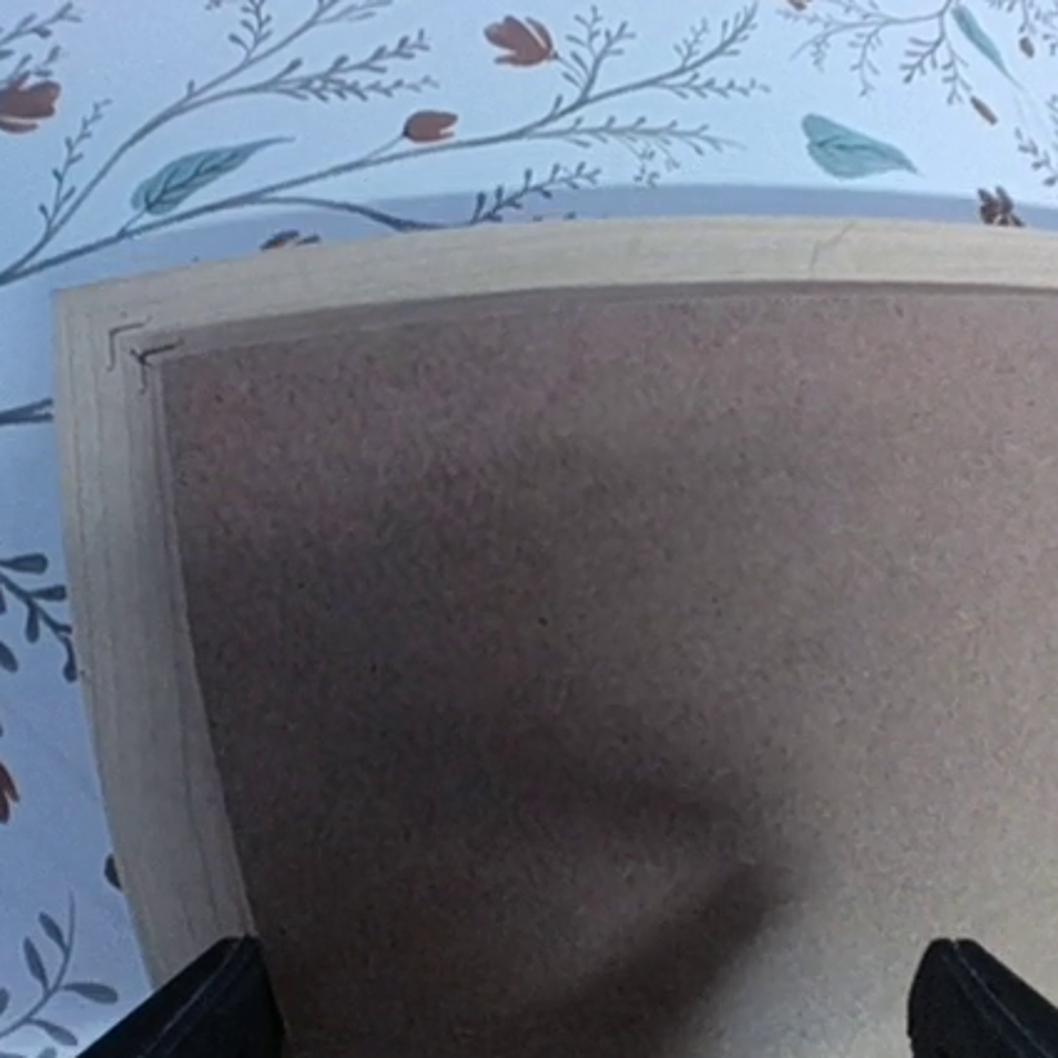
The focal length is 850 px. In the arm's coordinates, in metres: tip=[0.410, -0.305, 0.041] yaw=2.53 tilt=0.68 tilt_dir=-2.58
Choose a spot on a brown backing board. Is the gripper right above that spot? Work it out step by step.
Brown backing board: pixel (728, 650)
Spot straight below the gripper: (544, 940)
Offset right in the image ≈ 0.031 m
Offset up in the image ≈ 0.045 m
Image right, in the arm's axes = (cos(yaw), sin(yaw)) = (cos(2.53), sin(2.53)) = (-0.819, 0.574)
Image up, in the arm's axes = (-sin(yaw), cos(yaw)) = (-0.574, -0.819)
Move = offset right × image right + offset up × image up = 0.031 × (-0.819, 0.574) + 0.045 × (-0.574, -0.819) = (-0.051, -0.019) m
Goal = tip + move = (0.410, -0.305) + (-0.051, -0.019) = (0.359, -0.324) m
Length of the move = √((-0.051)² + (-0.019)²) = 0.054 m
Lined up (within 0.02 m)? 0.054 ≥ 0.02, so no
